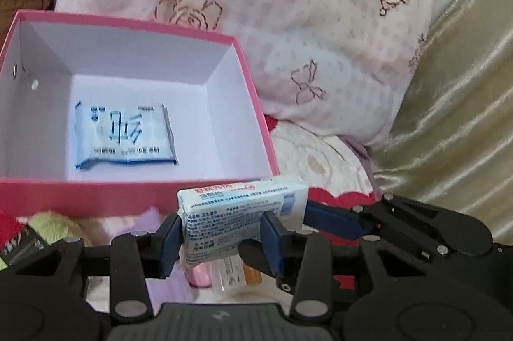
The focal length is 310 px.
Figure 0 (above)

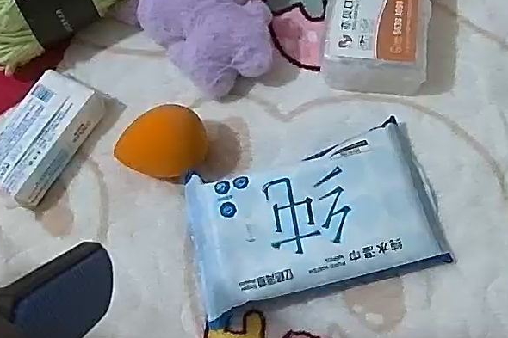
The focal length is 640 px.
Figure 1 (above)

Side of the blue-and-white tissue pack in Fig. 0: left.
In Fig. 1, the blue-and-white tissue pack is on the right.
